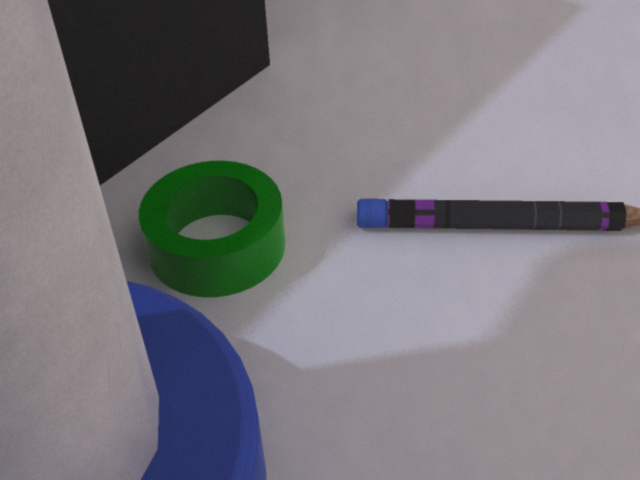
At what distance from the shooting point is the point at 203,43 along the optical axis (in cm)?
33.6

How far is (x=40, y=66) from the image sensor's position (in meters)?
0.125

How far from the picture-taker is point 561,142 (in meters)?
0.333

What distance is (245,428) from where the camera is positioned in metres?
0.204

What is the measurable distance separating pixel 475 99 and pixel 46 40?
9.84 inches

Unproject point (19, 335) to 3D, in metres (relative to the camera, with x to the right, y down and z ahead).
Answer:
(-0.050, 0.016, 0.140)

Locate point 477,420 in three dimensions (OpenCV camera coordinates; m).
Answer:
(0.045, 0.052, 0.243)

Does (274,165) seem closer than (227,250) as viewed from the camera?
No

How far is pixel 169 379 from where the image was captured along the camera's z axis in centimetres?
21.4

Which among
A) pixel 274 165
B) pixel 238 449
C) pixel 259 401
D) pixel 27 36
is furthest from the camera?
pixel 274 165

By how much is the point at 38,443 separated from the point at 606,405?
0.162 meters

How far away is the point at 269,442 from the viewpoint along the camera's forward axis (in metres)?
0.240

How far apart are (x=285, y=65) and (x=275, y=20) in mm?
39

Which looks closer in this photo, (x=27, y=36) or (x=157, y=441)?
(x=27, y=36)

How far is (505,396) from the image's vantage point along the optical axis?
0.817 ft

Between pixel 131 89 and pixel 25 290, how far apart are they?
0.624 ft

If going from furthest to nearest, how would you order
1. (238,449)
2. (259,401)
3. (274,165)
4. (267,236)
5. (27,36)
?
(274,165)
(267,236)
(259,401)
(238,449)
(27,36)

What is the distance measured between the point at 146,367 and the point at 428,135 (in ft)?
0.591

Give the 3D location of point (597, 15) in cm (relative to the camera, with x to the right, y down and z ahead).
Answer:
(13.1, -10.6, 40.0)

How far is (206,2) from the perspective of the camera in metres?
0.327

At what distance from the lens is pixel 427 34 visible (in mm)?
392

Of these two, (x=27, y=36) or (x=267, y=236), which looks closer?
(x=27, y=36)
